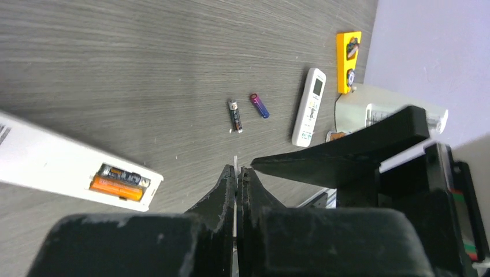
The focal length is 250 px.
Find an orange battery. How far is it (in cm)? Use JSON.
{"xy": [104, 184], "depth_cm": 18.9}
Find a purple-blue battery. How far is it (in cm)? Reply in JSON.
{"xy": [256, 100], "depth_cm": 32.6}
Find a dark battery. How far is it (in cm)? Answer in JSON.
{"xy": [231, 103], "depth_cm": 29.4}
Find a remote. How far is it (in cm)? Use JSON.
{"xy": [315, 78], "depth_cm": 41.3}
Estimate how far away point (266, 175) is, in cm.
40.1
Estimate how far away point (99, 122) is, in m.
0.194
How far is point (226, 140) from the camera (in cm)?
31.0
